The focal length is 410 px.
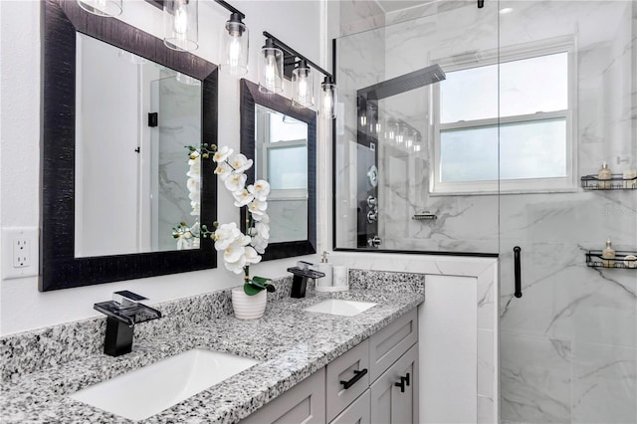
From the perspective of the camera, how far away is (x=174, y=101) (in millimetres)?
1399

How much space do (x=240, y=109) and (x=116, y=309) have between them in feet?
3.09

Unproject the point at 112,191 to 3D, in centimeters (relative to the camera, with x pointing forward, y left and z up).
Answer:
(119, 59, 6)

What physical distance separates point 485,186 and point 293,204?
98cm

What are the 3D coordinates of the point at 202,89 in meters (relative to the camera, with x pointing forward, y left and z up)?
(1.50, 0.42, 0.45)

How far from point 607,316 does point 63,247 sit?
2443mm

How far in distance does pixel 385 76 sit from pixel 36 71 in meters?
1.77

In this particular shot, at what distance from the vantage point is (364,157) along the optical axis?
2.35m

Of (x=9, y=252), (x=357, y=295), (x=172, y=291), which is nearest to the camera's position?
(x=9, y=252)

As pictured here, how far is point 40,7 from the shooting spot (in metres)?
1.01

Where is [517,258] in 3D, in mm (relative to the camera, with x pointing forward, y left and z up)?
(2045, -988, -230)

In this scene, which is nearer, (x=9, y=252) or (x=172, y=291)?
(x=9, y=252)

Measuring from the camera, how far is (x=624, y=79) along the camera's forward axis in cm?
212

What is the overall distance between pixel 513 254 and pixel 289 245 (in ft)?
4.19

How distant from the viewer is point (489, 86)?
2203mm

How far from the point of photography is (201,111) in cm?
150

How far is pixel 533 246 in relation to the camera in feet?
7.47

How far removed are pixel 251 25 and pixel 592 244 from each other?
6.58 feet

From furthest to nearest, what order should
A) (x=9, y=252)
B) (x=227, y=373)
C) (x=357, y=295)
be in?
(x=357, y=295) → (x=227, y=373) → (x=9, y=252)

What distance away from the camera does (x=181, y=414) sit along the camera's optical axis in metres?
0.77

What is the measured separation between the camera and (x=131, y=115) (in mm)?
1257

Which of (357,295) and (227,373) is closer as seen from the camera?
(227,373)

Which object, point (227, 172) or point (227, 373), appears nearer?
point (227, 373)
